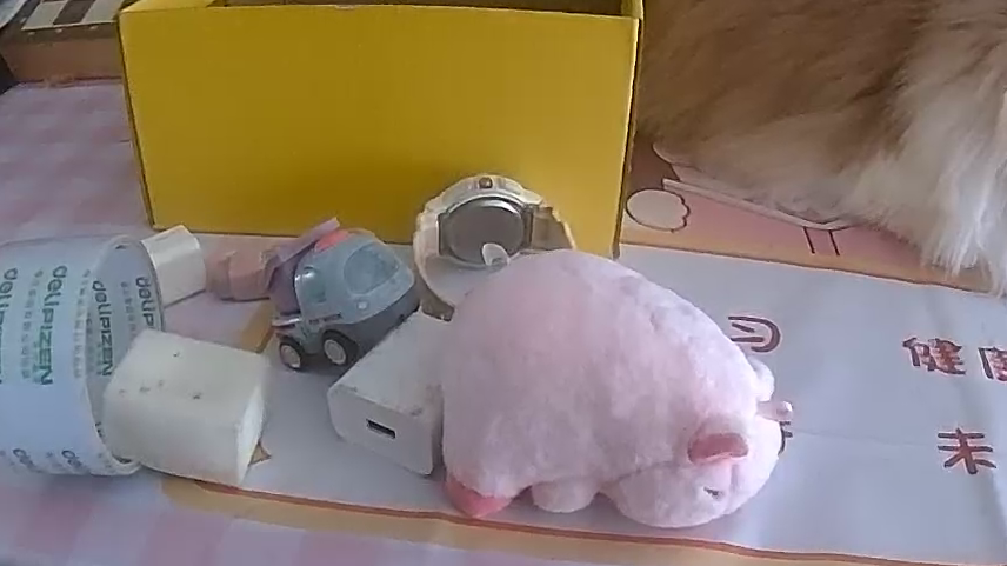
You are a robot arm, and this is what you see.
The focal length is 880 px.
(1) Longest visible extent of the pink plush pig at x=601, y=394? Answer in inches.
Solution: 4.1
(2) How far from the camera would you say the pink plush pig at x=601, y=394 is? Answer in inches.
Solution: 9.9
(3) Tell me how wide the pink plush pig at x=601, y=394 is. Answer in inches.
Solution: 2.8
